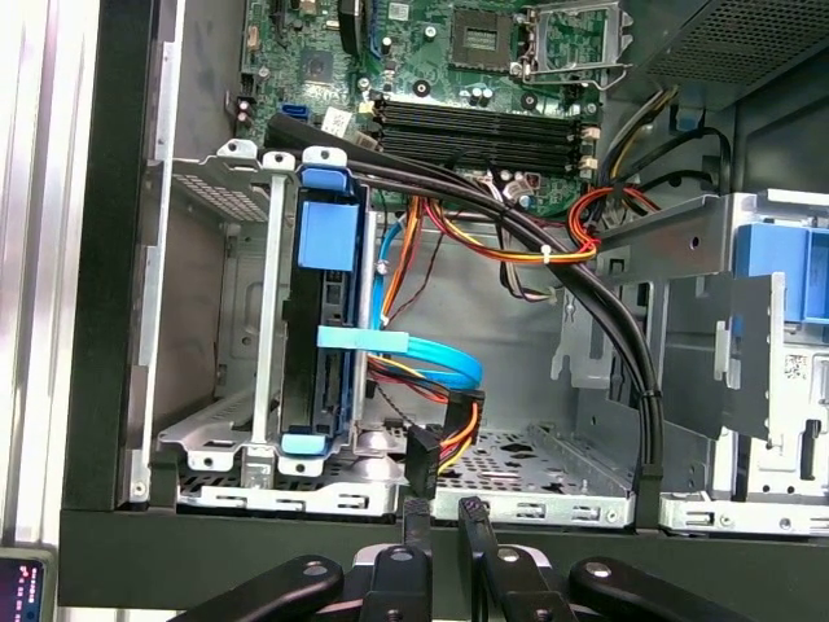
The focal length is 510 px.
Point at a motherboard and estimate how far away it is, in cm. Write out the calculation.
Position in the image: (485, 87)
Edges: (237, 104), (600, 109)
Apparent size = sqrt((600 - 237)^2 + (109 - 104)^2) = 363 px
Actual size ≈ 24.5 cm
Depth = focal length * actual size / apparent size = 510 * 24.5 / 363 = 34.4 cm
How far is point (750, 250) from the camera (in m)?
0.20
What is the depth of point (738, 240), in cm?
20.8
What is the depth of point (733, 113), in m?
0.37
